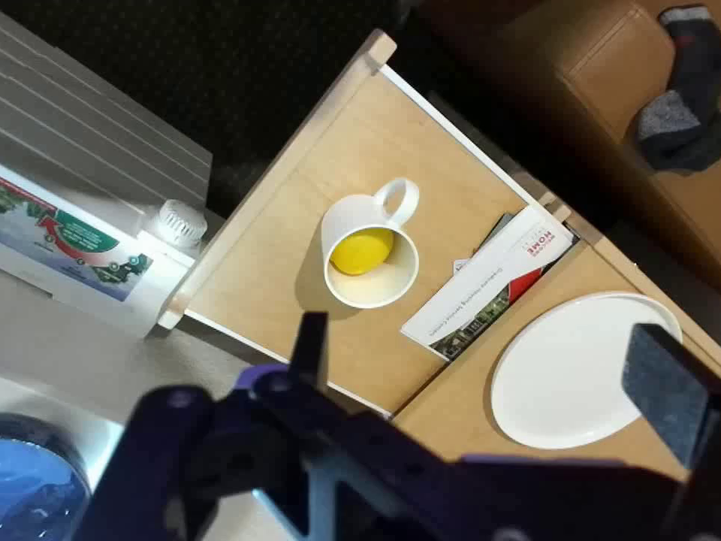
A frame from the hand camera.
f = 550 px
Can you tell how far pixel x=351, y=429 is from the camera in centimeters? 9 cm
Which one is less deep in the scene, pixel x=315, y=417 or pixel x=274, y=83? pixel x=315, y=417
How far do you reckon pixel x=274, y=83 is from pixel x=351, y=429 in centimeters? 124 cm
